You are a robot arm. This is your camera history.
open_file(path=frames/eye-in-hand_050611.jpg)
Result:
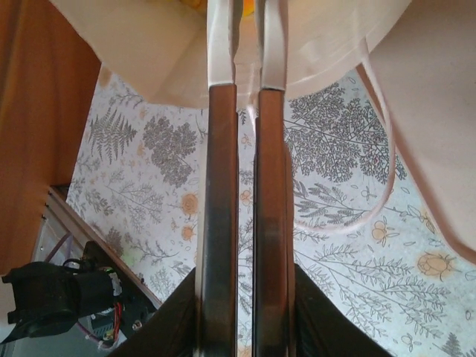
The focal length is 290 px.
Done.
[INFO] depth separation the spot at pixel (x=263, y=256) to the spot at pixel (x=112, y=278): 37 cm
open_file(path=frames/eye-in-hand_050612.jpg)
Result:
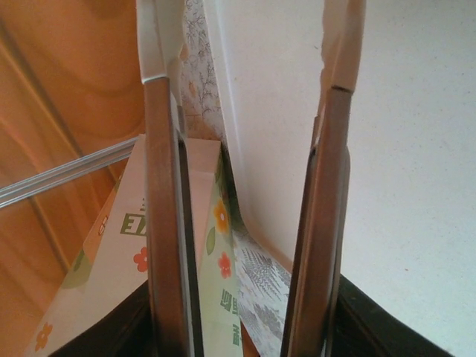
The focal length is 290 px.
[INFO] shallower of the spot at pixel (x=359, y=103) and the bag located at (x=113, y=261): the spot at pixel (x=359, y=103)
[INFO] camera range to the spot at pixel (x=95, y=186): 83 cm
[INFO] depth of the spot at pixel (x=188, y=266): 8 cm
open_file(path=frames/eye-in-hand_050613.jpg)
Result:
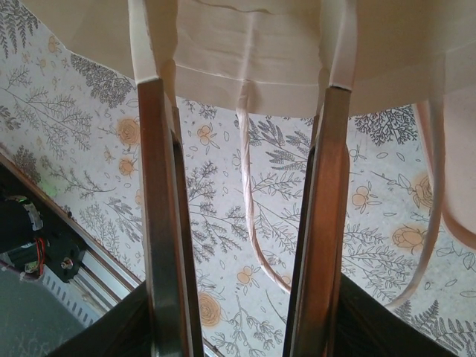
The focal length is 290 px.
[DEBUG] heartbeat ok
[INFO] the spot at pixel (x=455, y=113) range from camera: 19 cm
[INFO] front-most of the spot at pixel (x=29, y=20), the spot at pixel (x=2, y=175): the spot at pixel (x=29, y=20)
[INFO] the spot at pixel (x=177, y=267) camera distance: 7 cm
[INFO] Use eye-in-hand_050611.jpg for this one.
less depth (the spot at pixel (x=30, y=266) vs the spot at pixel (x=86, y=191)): the spot at pixel (x=30, y=266)
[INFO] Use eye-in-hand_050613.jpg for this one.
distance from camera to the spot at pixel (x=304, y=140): 23 cm
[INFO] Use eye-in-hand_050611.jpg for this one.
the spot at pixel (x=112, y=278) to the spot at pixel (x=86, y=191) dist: 20 cm
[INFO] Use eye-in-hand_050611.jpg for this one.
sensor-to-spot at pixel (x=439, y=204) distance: 22 cm
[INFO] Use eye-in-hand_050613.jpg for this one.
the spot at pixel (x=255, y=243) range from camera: 26 cm
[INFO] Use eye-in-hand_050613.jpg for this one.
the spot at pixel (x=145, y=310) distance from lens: 7 cm
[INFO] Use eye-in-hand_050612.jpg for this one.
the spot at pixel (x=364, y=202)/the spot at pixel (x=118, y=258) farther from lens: the spot at pixel (x=118, y=258)
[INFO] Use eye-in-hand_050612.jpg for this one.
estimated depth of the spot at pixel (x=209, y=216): 32 cm
